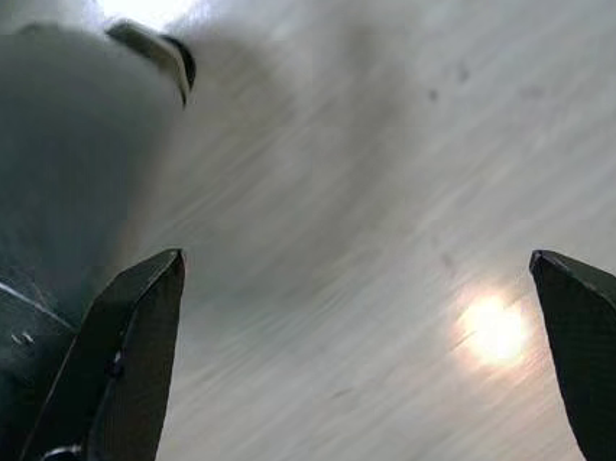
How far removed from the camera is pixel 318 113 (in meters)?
0.583

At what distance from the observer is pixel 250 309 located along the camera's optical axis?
66.7 cm

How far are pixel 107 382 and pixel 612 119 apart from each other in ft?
2.132

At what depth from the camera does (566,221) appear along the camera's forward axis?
0.652m

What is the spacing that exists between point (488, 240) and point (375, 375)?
0.700ft

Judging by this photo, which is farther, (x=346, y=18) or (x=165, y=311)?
(x=346, y=18)

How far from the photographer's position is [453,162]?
614 mm

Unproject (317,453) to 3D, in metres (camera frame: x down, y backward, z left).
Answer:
(0.283, -0.767, -0.012)

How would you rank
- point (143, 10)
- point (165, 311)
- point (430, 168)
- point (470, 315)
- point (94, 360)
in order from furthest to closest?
point (470, 315)
point (430, 168)
point (143, 10)
point (165, 311)
point (94, 360)

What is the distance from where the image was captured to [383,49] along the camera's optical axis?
0.563 meters

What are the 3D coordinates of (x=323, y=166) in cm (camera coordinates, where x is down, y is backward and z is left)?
(-6.7, -60.4, -1.6)

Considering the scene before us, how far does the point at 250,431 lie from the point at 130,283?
0.694m

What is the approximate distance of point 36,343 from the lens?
0.297 feet

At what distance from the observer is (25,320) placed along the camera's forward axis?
0.309ft

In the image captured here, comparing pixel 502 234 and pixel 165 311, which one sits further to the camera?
pixel 502 234

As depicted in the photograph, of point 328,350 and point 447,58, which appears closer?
point 447,58

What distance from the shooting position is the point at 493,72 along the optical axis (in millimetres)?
578

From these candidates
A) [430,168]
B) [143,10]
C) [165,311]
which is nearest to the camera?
[165,311]

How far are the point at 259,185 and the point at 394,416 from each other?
0.353 m

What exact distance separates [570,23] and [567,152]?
5.27 inches

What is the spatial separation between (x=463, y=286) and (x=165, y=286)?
0.616 metres

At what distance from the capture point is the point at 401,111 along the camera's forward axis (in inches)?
23.17

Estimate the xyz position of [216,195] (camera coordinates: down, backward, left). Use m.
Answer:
(-0.037, -0.606, 0.095)
